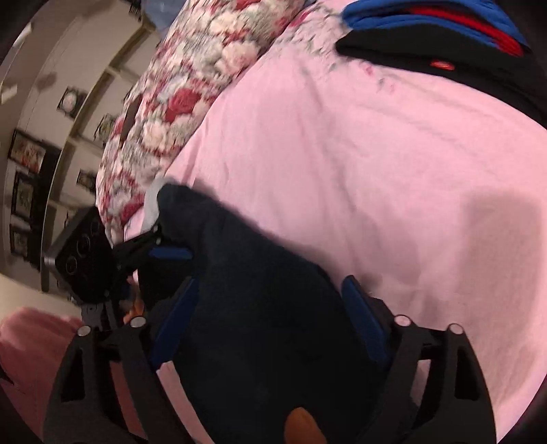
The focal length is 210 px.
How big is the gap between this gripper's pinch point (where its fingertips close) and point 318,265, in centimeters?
3.9

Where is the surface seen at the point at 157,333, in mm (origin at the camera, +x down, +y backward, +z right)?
(42, -64, -43)

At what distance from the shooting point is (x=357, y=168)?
5.99 inches

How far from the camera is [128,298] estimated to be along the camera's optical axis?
199mm

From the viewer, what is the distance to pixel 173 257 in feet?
0.716

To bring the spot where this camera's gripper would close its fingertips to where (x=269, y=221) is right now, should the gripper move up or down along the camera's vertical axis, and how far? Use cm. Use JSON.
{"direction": "up", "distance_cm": 3.8}

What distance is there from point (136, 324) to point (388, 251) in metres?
0.147

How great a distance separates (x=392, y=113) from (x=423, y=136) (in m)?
0.036

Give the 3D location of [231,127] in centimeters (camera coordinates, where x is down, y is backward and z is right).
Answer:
(-14.5, -29.1, -5.8)

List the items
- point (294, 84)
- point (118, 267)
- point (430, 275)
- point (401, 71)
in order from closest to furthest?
1. point (430, 275)
2. point (401, 71)
3. point (118, 267)
4. point (294, 84)

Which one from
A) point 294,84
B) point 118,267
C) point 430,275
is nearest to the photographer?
point 430,275

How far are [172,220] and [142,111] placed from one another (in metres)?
0.304

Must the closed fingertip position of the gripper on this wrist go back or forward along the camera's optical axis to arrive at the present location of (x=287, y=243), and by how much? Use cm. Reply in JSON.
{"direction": "forward", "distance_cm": 4.5}

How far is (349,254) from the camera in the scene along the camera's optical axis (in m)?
0.139

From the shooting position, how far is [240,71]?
0.335 m

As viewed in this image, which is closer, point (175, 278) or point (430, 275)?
point (430, 275)

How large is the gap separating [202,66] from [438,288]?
1.490ft

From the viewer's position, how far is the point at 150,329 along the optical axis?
66mm

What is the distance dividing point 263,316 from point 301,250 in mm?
59

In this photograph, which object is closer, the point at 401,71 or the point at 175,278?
the point at 401,71

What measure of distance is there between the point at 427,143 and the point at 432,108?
1.50 inches

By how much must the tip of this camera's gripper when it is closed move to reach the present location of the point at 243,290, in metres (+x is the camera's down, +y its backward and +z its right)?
(0.017, -0.031, -0.023)

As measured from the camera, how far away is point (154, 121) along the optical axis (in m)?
0.333

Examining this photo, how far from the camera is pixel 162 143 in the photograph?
358 mm

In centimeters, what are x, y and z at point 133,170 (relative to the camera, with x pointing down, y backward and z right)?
(-11.0, -36.4, -28.8)

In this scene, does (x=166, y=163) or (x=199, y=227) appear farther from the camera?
(x=166, y=163)

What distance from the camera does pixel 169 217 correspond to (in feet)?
0.749
